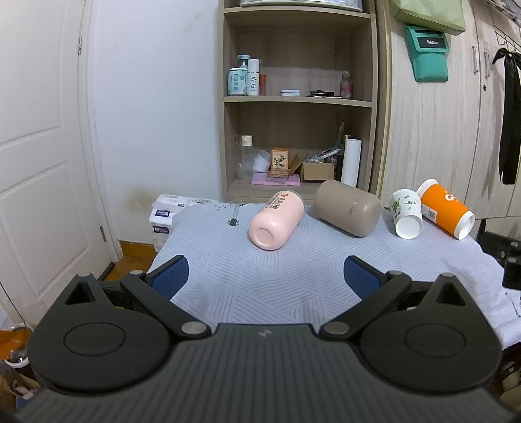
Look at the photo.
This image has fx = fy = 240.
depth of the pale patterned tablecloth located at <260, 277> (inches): 12
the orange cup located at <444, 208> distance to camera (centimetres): 38
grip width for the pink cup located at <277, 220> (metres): 0.06
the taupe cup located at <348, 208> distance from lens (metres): 0.37
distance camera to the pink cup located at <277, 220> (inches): 13
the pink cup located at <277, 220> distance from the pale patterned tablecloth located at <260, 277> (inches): 3
